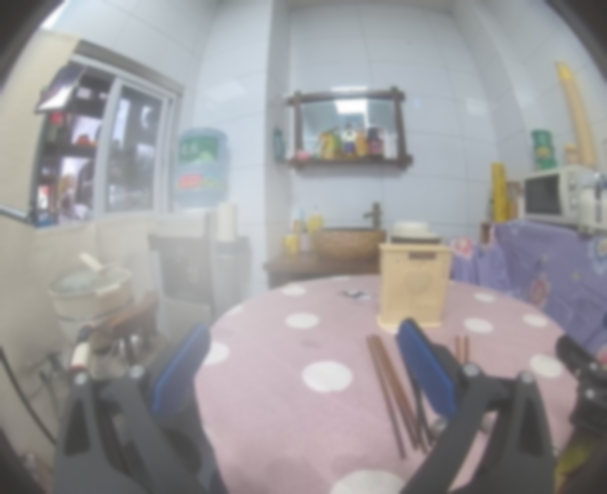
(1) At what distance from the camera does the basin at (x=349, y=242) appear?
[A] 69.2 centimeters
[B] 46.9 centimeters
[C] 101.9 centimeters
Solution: C
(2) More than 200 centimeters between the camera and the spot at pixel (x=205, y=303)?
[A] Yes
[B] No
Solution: B
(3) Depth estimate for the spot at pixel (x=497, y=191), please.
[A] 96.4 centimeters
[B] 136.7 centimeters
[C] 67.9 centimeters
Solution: A
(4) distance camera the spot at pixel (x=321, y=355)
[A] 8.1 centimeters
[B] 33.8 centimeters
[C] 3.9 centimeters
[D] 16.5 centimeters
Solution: B
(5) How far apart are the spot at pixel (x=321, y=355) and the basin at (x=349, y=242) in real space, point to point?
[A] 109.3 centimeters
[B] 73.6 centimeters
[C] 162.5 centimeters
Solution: B
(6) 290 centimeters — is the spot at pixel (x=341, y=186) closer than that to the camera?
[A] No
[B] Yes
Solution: B
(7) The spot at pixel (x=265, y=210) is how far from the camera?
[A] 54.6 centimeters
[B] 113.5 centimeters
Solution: B
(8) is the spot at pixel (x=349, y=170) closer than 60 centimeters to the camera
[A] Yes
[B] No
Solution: B
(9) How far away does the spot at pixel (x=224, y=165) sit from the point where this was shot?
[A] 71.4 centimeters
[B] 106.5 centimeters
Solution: B
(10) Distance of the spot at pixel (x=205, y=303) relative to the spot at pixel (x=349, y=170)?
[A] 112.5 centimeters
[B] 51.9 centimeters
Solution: A
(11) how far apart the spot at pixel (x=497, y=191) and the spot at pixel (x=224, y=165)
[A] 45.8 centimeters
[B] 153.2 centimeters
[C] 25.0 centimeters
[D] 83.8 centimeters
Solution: B
